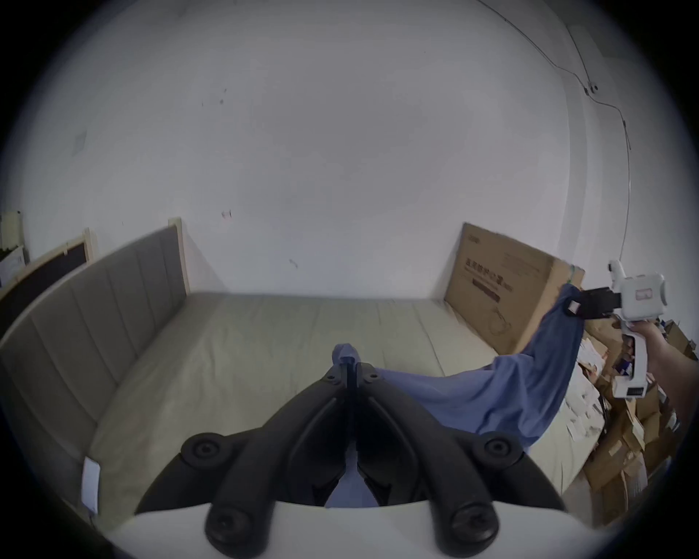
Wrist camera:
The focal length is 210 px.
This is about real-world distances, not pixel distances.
Pixel (186, 168) and pixel (293, 371) sit about 99.1cm from each other.
From where the picture was taken, pixel (445, 304) is about 115.8cm away.
Pixel (403, 276) has a depth from the camera of 111.8cm.
The range from the camera to pixel (399, 334) is 83.1cm.
Pixel (293, 371) appears at a camera distance of 58.2cm.
Between pixel (186, 168) and pixel (484, 138), the greater distance from the camera belongs to pixel (484, 138).
The z-distance from the camera to pixel (383, 336) is 80.5cm.
